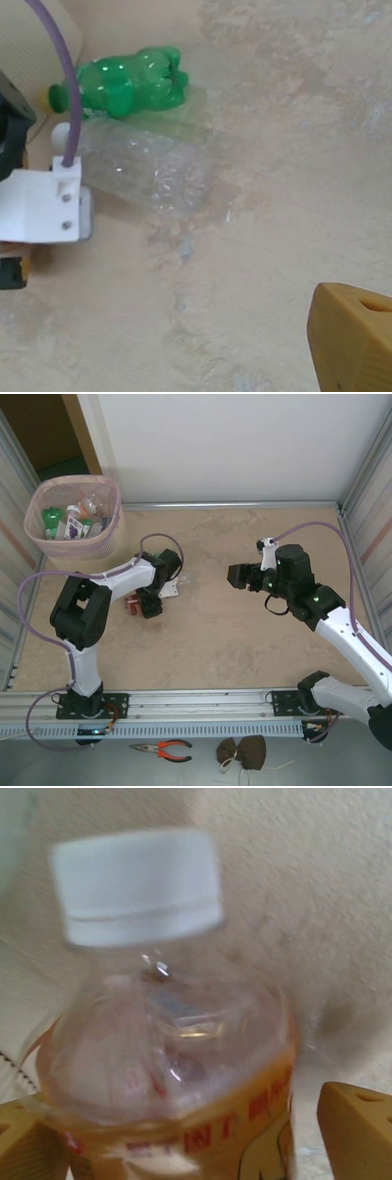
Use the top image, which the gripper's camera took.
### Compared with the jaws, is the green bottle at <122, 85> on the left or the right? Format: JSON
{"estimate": "left"}

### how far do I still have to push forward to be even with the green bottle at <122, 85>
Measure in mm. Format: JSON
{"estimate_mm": 337}

